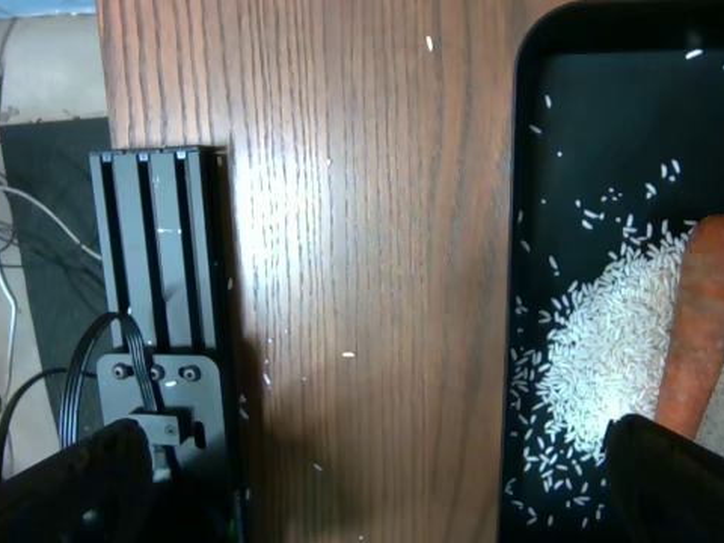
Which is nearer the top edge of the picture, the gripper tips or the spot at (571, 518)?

the gripper tips

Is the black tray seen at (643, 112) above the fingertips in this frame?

yes

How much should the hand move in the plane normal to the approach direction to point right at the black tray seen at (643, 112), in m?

0.126 right and 0.040 up

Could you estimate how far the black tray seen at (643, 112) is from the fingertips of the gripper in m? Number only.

0.212

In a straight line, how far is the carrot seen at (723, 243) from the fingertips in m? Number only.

0.197

